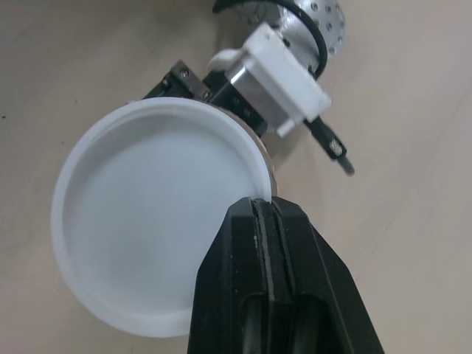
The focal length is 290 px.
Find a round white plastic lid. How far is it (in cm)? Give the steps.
Position in the image: (150, 182)
Endpoints: (88, 308), (212, 108)
Span in the image = √((212 − 88)² + (308 − 108)²) = 235 px
True span ≈ 7.6 cm
Depth = focal length × true span ÷ span in the image = 290 × 7.6 ÷ 235 = 9.4 cm
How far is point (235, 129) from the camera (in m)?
0.096
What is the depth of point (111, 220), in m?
0.100
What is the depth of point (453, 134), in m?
0.357
